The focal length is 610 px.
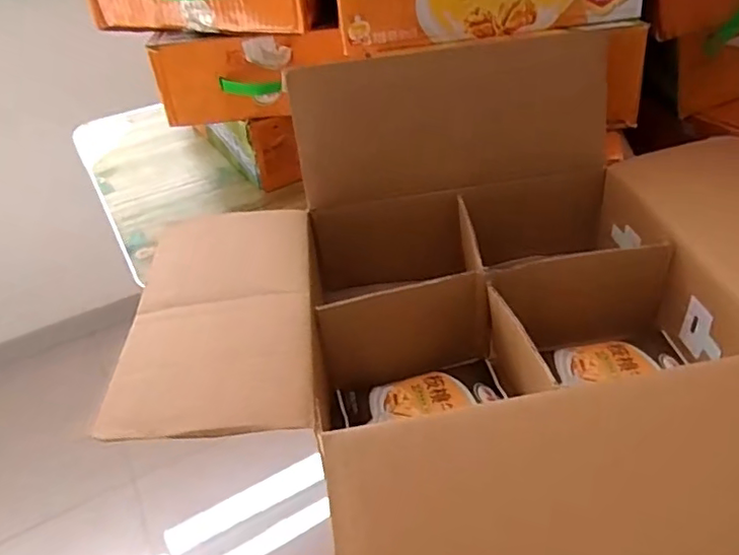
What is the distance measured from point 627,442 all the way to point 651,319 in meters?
0.213

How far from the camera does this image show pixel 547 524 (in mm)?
342

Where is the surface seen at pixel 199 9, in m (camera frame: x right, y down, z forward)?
(-0.201, -0.318, 0.716)

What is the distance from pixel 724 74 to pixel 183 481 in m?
1.472

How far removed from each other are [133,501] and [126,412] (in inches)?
48.78

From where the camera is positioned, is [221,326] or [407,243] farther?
[407,243]

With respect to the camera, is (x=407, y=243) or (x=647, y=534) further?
(x=407, y=243)

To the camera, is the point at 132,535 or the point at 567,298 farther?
the point at 132,535

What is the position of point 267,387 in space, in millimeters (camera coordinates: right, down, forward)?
(-68, 72, 411)

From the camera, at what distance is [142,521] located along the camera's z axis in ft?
5.000

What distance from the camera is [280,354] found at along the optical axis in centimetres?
42.7

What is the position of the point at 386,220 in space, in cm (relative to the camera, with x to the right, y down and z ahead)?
(1.8, -5.7, 60.3)

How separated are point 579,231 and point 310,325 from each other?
12.90 inches

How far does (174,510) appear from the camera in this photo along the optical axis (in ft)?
5.395

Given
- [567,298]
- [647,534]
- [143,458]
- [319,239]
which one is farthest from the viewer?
[143,458]

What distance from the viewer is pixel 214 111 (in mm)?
790

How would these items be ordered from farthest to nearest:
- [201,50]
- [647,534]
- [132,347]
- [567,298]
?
[201,50]
[567,298]
[132,347]
[647,534]

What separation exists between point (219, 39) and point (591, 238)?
50.5 cm

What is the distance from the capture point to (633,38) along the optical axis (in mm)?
572

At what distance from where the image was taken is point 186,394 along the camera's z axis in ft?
1.348

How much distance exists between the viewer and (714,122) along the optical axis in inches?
27.36

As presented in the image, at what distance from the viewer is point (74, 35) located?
63.04 inches

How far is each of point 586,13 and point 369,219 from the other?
30.1 cm
